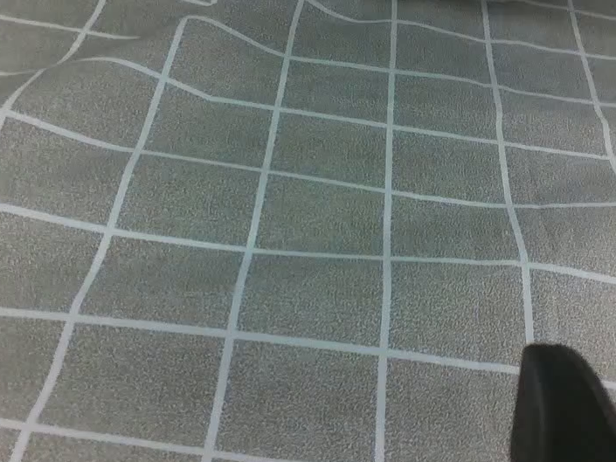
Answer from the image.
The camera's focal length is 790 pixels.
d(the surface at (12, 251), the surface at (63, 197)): 2.7cm
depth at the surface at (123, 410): 23.6cm
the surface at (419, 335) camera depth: 26.0cm
